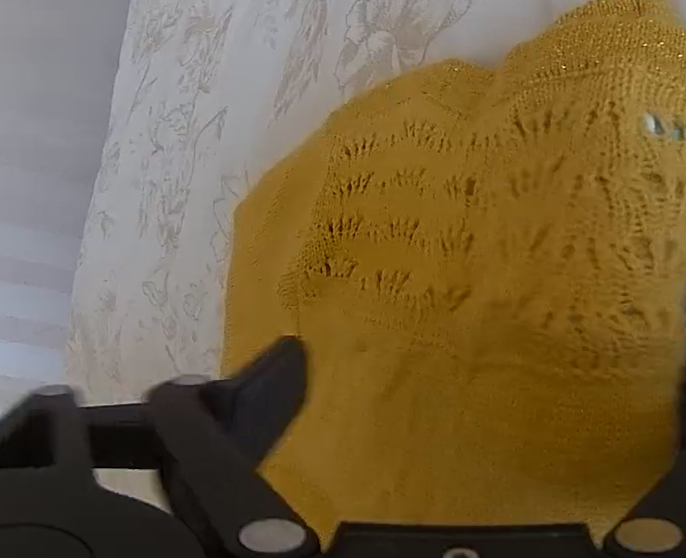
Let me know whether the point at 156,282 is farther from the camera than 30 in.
nope
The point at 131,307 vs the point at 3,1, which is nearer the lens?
Pretty sure it's the point at 131,307.
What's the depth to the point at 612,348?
I'd say 4.0 in.
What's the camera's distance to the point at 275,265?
Estimated at 9.3 in.
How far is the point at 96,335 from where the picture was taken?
Close to 24.5 in.
